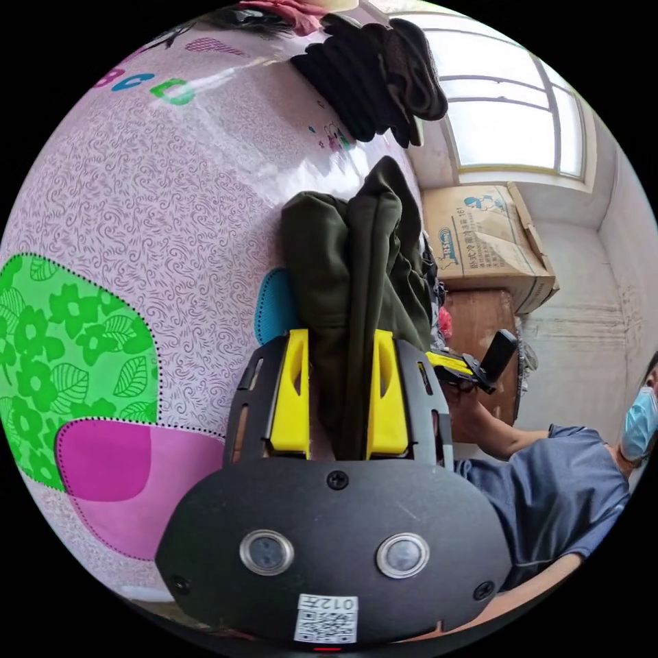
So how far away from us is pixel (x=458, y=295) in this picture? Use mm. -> 1284 millimetres from the camera.
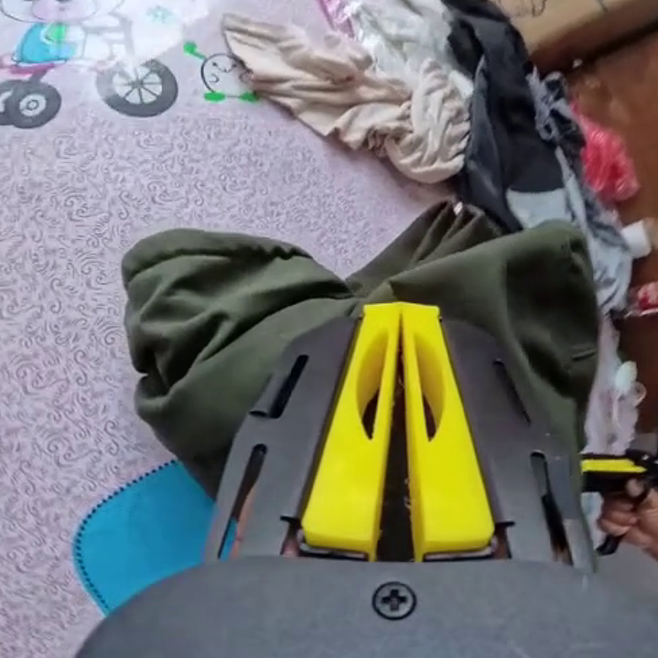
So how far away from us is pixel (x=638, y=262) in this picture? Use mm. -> 772 millimetres from the camera.
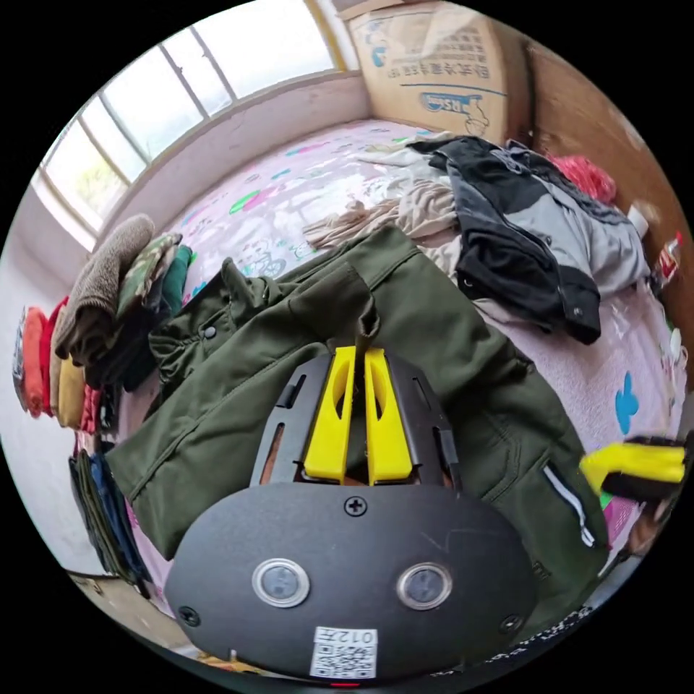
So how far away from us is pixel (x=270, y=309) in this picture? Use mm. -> 228 millimetres from the camera.
